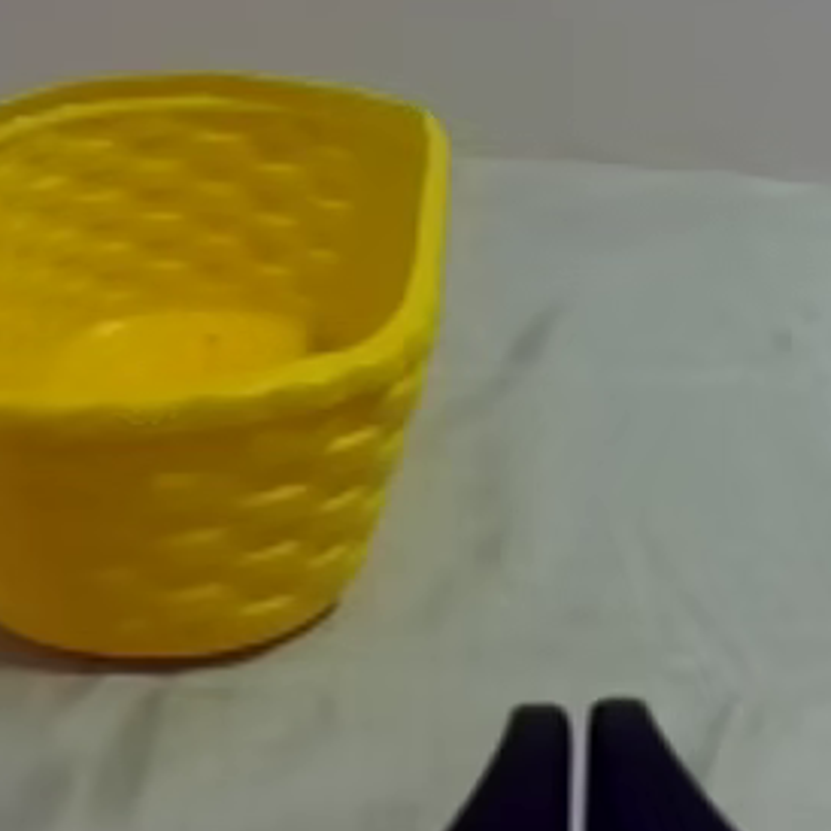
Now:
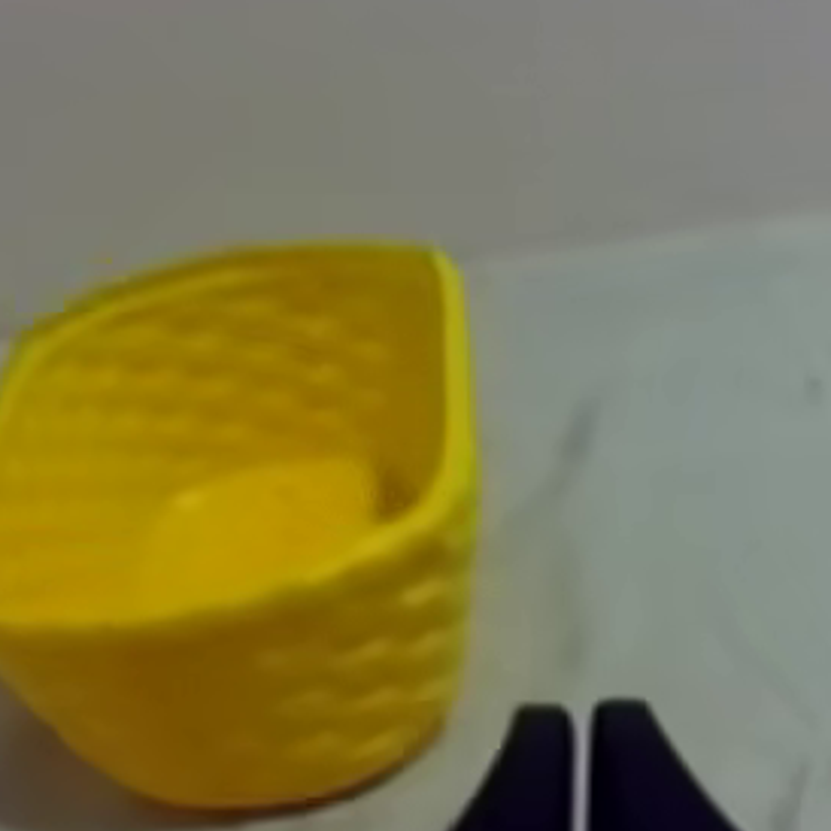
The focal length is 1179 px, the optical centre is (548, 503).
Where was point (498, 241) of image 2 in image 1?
[477, 141]
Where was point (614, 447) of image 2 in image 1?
[565, 358]
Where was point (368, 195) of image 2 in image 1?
[354, 68]
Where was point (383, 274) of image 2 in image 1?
[363, 125]
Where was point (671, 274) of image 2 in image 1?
[649, 206]
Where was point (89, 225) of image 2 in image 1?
[61, 47]
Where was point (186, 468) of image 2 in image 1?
[113, 297]
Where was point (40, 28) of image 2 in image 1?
out of view
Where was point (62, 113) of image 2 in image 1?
out of view
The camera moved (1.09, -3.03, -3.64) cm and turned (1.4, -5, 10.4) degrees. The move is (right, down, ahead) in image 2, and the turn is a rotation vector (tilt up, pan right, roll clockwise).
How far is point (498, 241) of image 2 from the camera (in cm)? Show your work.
In image 1: (477, 141)
Lens distortion: too large to triangulate
Depth by eye: about 72.4 cm
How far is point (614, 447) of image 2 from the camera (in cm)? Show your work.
In image 1: (565, 358)
Lens distortion: small
Without the rotation = (565, 358) rotated by (-1.4, 5, -10.4) degrees = (644, 376)
Parallax in y = 376 - 447 = -71 px
Pixels from centre = 376 - 503 = -127 px
Depth = (focal length * move down - pixels from centre * move ahead) / parallax = (1179 * (-3.03) - (-127) * (-3.64)) / (-71) = (-3572.37 - 462.28) / (-71) = -4034.65 / (-71) = 56.8 cm
